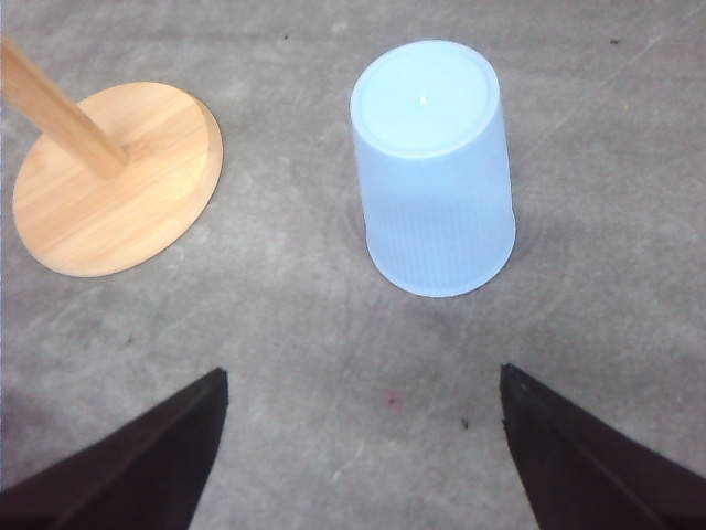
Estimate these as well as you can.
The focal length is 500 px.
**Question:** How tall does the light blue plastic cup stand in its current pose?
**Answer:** Approximately 10.7 centimeters

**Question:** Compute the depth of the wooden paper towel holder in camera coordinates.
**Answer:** Approximately 32.9 centimeters

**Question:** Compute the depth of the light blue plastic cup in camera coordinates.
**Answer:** Approximately 18.5 centimeters

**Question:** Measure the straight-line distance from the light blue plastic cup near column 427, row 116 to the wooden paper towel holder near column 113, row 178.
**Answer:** Approximately 23.7 centimeters

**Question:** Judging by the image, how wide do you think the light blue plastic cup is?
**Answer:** Approximately 6.3 centimeters

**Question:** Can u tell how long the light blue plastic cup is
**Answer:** Approximately 12.5 centimeters

